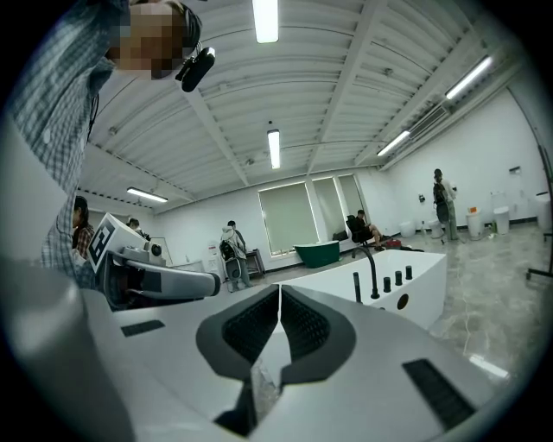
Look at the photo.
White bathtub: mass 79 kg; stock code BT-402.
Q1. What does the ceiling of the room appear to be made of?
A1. The ceiling appears to be made of white corrugated metal panels.

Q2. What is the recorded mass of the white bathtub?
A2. The recorded mass of the white bathtub is 79 kg.

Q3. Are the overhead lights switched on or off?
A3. The overhead lights are switched on.

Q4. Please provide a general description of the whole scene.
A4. The photo shows a spacious white-walled room with a shiny grey floor, viewed through a wide-angle lens above a gripper with dark, textured jaws. A white bathtub with black fittings stands nearby and a dark green tub sits by the windows. Several people are spread around the room, and white bathroom fixtures are lined up along the right-hand wall.

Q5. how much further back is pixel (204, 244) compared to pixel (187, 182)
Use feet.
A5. Pixel (204, 244) sits 2.8 feet further back.

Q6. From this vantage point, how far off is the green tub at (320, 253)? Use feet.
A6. That's 11.2 feet.

